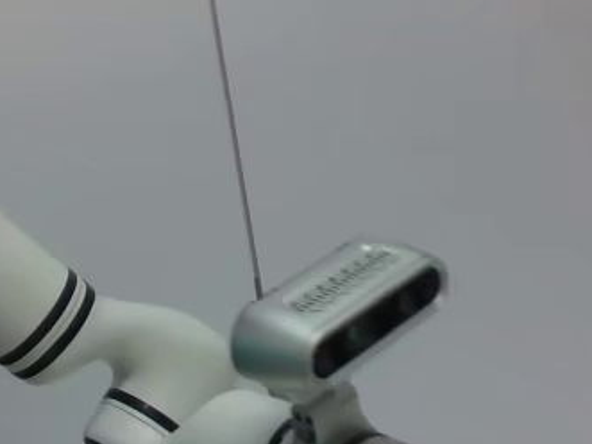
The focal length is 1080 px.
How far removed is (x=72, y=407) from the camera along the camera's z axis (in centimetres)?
82.6

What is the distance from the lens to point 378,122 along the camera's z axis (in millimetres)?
874

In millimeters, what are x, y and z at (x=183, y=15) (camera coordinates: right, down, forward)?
(-87, -158, 842)

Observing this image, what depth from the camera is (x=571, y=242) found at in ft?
2.975

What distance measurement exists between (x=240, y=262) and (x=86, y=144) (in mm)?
150

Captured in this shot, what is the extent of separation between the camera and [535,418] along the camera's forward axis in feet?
2.971

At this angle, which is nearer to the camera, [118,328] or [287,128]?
[118,328]

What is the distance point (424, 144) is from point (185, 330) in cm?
36.3

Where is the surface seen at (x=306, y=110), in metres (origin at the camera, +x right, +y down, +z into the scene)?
(0.008, -0.088, 0.863)

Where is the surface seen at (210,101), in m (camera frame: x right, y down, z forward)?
(-0.067, -0.093, 0.847)

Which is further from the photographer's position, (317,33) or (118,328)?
(317,33)

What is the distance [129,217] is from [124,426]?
0.303 meters

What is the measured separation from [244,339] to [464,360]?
0.462m

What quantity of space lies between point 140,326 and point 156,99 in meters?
0.309

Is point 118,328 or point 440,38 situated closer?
point 118,328

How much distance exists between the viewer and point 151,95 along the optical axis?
83.9 centimetres

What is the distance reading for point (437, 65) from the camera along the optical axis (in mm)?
881

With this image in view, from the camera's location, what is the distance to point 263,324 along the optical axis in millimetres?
460

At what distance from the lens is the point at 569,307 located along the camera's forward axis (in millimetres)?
908

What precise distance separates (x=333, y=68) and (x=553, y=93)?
18.2cm

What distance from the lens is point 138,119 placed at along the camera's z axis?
837 mm
